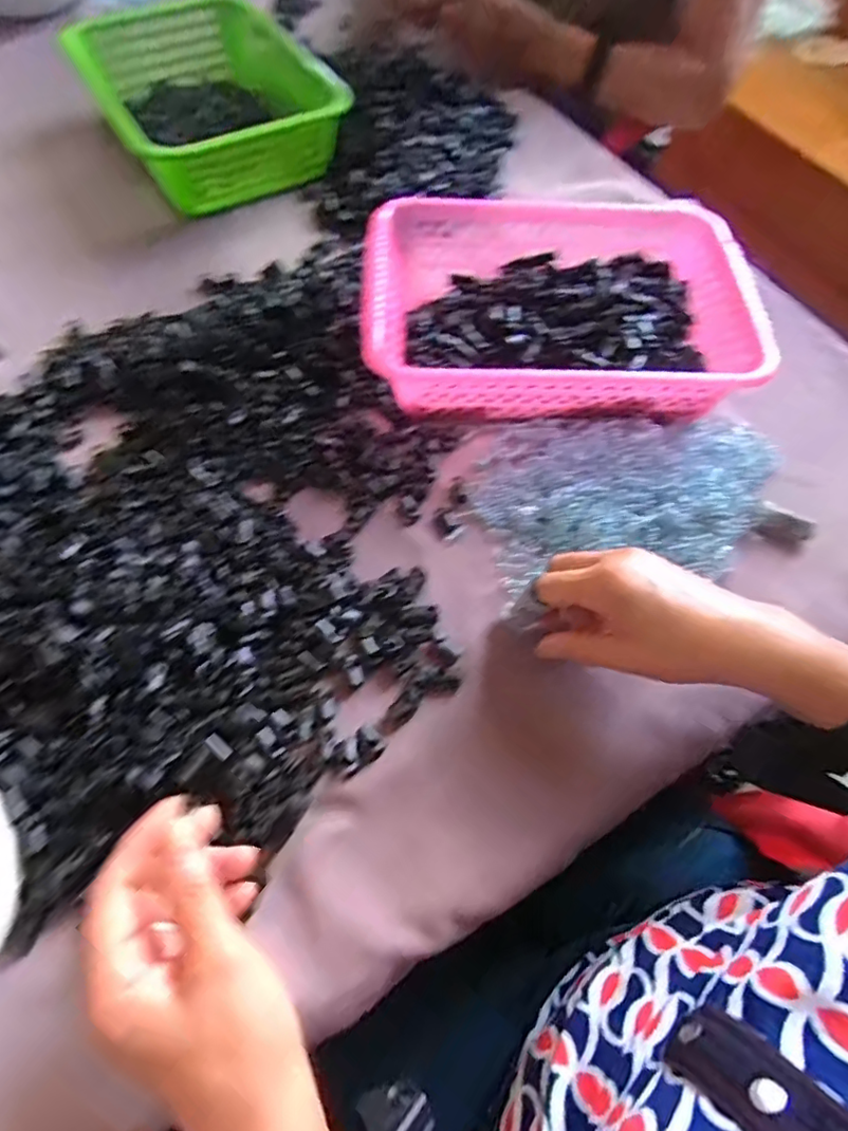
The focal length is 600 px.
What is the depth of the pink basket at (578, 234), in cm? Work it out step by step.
Opposite edges: (360, 312), (769, 318)
Real size ≈ 35.3 cm
Apparent size = √((769 − 360)² + (318 − 312)²) = 409 px
Depth = focal length × real size / apparent size = 600 × 35.3 / 409 = 51.8 cm
